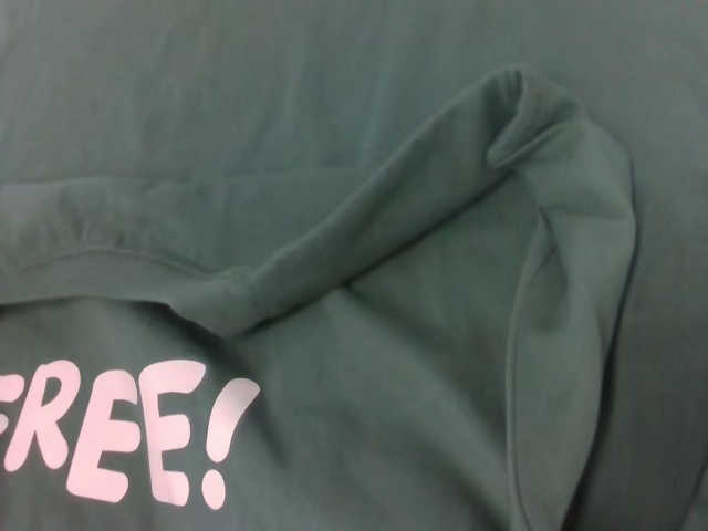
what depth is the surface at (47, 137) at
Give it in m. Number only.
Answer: 0.391
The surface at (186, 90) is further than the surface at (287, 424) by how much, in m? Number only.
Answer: 0.108
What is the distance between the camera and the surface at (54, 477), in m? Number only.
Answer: 0.290
